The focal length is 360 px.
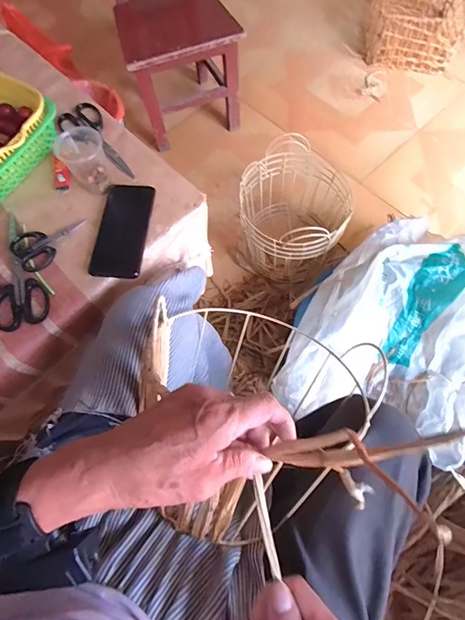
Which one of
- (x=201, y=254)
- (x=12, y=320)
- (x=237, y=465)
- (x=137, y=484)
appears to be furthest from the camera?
(x=201, y=254)

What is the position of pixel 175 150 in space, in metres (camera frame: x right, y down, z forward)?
(-0.184, -0.515, 1.175)

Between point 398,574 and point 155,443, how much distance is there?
71.1 centimetres

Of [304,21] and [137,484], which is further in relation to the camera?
[304,21]

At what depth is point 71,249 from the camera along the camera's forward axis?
552mm

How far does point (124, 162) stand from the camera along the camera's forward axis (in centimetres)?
61.2

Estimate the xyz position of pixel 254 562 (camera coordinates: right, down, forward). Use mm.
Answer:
(23, 273, 393)

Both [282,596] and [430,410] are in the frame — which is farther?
[430,410]

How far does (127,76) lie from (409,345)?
1.317 meters

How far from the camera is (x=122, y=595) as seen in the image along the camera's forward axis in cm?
31.0

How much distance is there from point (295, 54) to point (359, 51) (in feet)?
0.752

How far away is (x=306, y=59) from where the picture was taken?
1.297m

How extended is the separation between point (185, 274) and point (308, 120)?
921mm

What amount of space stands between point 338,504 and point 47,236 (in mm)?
536

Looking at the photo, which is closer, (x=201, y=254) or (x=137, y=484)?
(x=137, y=484)

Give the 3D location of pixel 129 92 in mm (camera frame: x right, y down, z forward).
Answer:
(-376, -793, 1329)

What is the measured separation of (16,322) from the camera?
50.8 centimetres

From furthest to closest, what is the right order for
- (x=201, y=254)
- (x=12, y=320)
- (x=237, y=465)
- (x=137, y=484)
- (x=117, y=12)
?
(x=117, y=12)
(x=201, y=254)
(x=12, y=320)
(x=237, y=465)
(x=137, y=484)

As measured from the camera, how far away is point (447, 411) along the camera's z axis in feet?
2.287

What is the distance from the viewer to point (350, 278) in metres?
0.817

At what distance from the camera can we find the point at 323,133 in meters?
1.177

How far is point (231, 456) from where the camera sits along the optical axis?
0.948 ft

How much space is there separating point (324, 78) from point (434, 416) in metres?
1.153
